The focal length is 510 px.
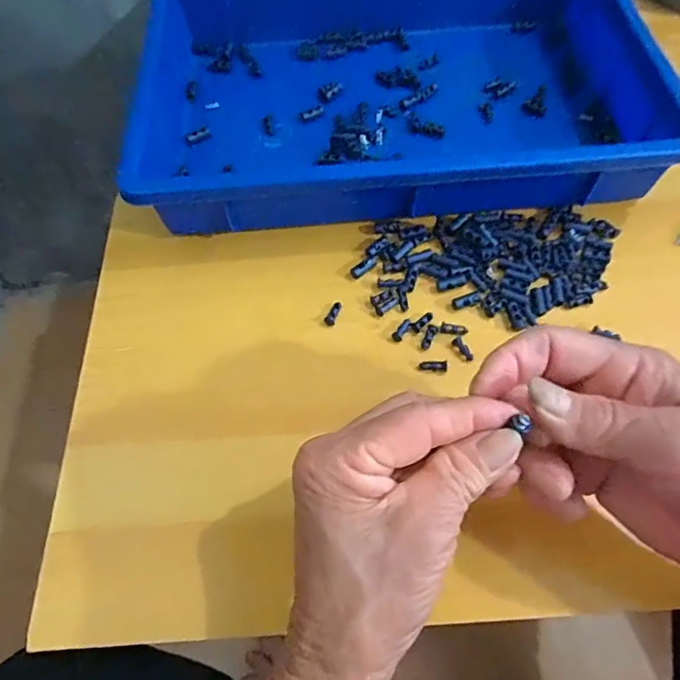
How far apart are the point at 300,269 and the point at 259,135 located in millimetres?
130

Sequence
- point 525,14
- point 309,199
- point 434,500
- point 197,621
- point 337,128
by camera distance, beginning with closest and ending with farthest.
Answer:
point 434,500 → point 197,621 → point 309,199 → point 337,128 → point 525,14

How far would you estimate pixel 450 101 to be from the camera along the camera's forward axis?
1.356 feet

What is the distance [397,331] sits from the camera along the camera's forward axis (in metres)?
0.320

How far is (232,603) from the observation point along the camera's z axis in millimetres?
257

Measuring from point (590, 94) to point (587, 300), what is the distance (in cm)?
18.9

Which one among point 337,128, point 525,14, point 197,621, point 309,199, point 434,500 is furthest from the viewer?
point 525,14

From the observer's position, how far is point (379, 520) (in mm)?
185

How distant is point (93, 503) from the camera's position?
27.5cm

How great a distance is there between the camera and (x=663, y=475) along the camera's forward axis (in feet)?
0.605

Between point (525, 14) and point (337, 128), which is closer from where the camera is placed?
point (337, 128)

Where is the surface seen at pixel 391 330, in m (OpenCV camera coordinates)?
(0.033, -0.006, 0.324)

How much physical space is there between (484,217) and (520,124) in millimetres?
103

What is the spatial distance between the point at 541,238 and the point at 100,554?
1.083 ft

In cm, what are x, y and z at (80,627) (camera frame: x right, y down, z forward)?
(-12.7, 14.1, 24.9)

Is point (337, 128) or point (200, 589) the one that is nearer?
point (200, 589)

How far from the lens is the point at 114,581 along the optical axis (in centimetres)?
25.8

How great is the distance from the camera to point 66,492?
0.280 metres

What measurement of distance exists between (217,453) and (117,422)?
0.062 metres

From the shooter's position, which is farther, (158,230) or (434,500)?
(158,230)

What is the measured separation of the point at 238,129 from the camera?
40.7 cm

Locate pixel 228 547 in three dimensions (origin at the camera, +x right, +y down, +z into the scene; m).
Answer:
(-0.059, 0.110, 0.269)

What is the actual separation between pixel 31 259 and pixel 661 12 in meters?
1.013
